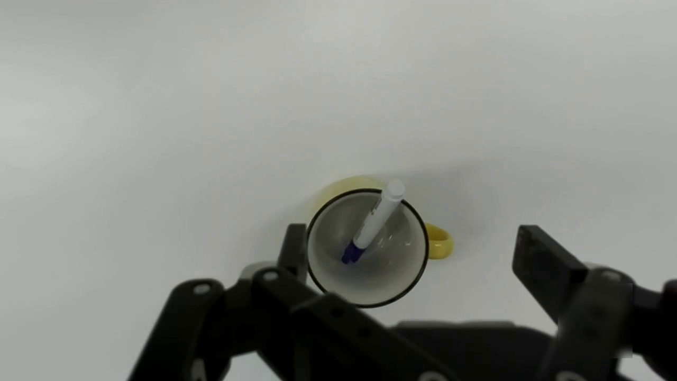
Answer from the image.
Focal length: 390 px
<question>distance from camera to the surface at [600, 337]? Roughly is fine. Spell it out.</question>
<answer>three inches</answer>
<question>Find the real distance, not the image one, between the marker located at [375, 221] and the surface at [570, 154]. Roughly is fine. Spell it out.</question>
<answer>nine inches</answer>
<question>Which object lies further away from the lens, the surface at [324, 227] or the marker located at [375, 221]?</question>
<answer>the surface at [324, 227]</answer>
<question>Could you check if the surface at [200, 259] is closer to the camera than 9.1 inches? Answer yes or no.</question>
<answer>no</answer>
